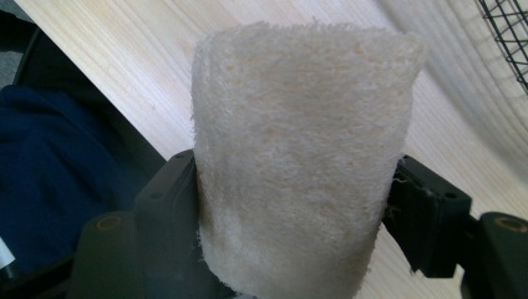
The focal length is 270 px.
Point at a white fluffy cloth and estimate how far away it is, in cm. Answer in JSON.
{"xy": [303, 96], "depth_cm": 5.8}
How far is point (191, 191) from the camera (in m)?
0.08
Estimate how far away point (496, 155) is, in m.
0.16
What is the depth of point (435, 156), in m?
0.17
